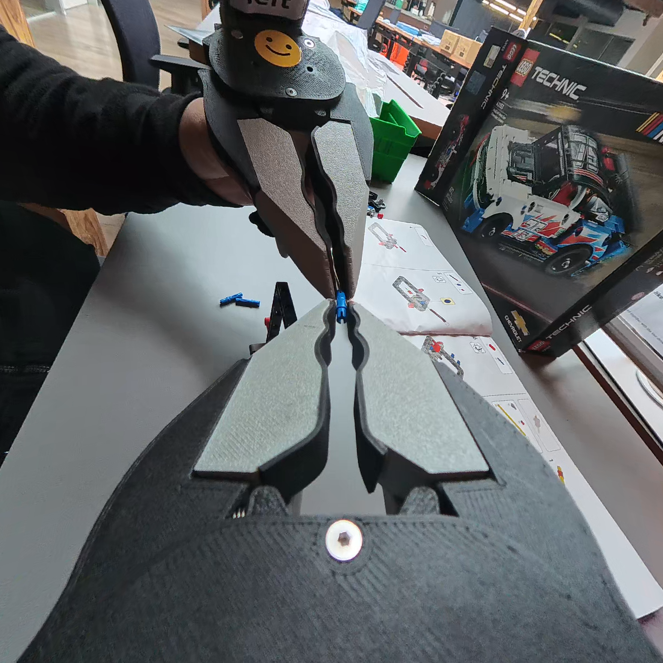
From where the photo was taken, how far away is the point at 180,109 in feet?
0.746

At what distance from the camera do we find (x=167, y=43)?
124.62 inches

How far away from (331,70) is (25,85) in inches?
9.63

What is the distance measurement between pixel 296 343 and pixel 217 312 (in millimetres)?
221

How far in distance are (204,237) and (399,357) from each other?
34.3 centimetres

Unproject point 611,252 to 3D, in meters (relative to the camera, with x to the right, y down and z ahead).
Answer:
(0.278, -0.078, 0.290)

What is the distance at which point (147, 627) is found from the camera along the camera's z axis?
0.137ft

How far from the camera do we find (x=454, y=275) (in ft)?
1.448

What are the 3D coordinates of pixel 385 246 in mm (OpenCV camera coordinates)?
(83, -131, 461)

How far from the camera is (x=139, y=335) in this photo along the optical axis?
26.3 centimetres

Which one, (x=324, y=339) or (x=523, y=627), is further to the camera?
(x=324, y=339)

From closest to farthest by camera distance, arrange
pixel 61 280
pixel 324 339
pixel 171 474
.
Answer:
1. pixel 171 474
2. pixel 324 339
3. pixel 61 280

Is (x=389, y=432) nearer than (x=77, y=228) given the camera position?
Yes

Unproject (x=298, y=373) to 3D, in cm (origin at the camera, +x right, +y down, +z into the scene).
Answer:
(-1.0, 1.3, 9.1)

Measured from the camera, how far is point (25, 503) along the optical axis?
178 millimetres

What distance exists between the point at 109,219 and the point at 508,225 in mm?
1616

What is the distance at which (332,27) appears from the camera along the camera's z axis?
0.571 metres

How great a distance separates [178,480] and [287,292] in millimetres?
167

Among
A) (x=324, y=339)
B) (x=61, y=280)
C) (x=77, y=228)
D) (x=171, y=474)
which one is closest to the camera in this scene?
(x=171, y=474)

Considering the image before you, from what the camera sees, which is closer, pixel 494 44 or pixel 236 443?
pixel 236 443

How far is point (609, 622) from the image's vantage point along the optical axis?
0.141 feet

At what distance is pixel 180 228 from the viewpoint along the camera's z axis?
1.201 ft

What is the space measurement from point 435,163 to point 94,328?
623 mm
